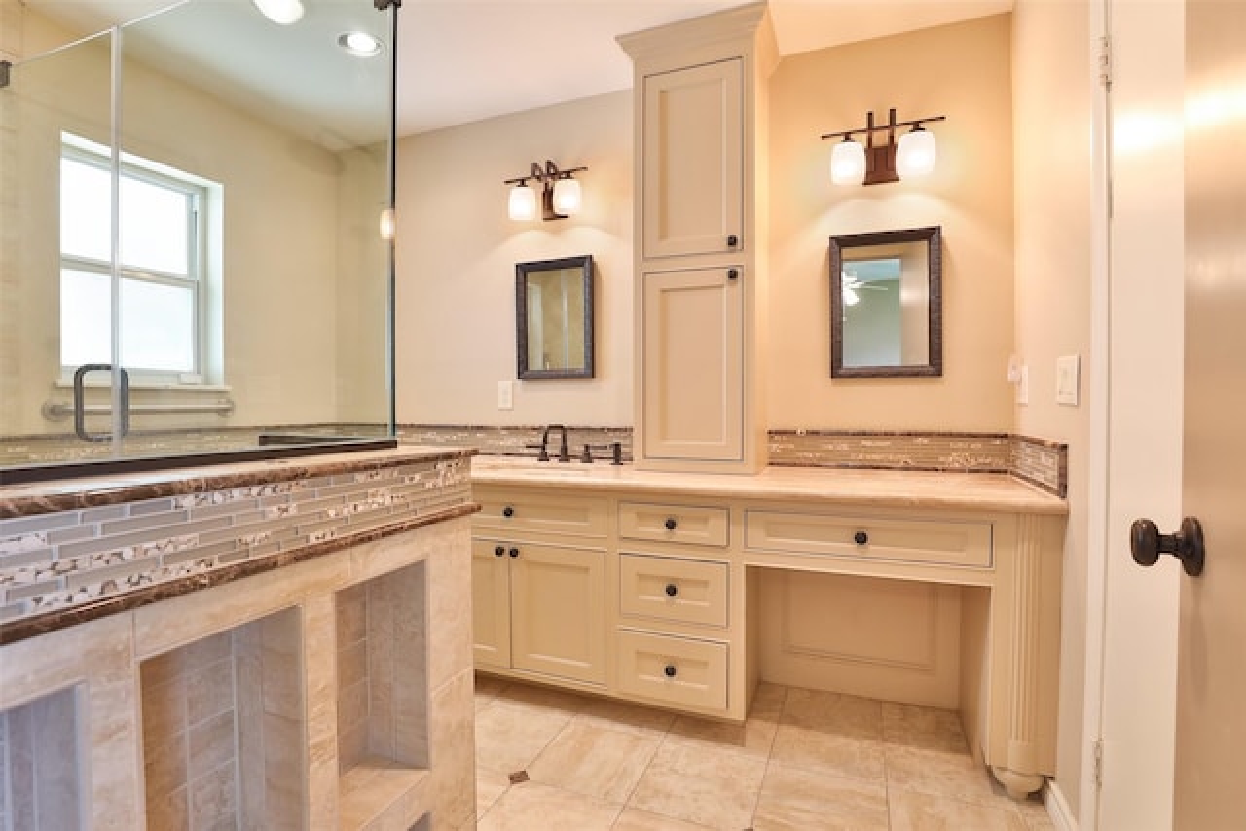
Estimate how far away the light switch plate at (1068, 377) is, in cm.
149.1
